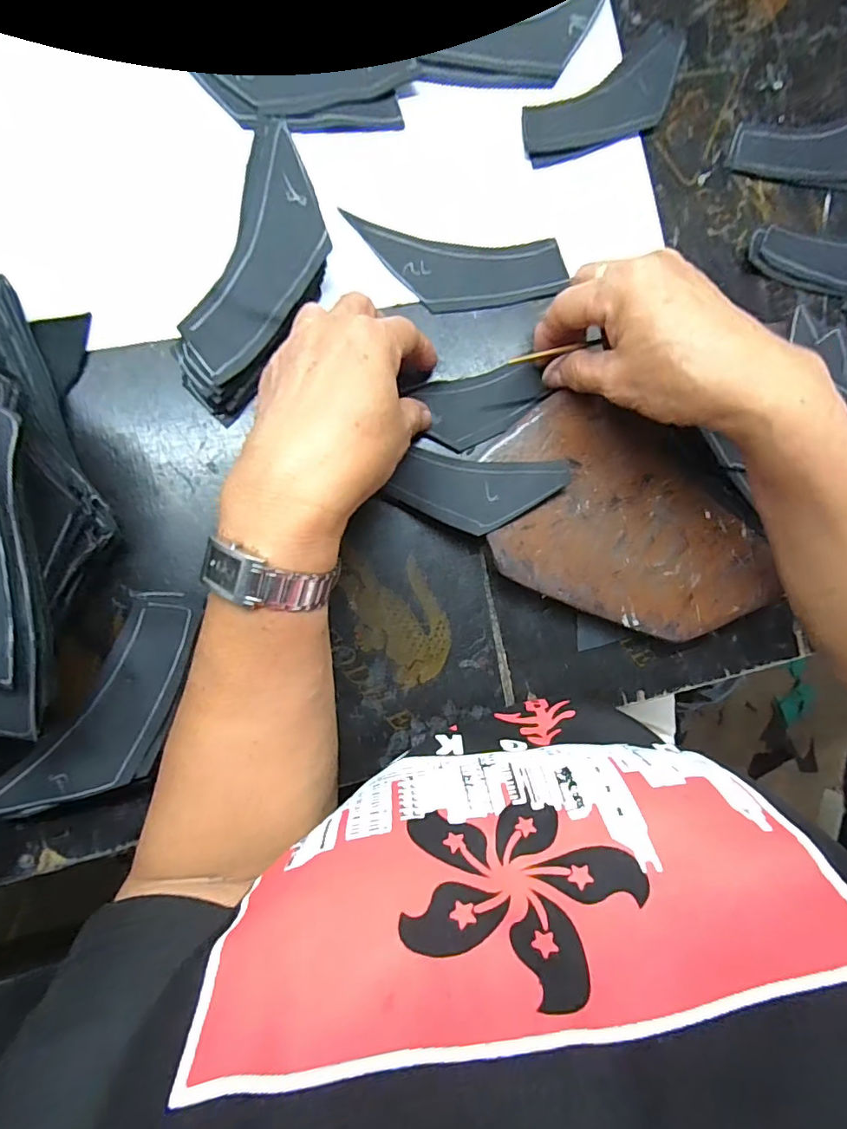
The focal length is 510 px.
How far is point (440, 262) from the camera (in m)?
0.32
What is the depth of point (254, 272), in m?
0.27
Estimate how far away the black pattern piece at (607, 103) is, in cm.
33.2
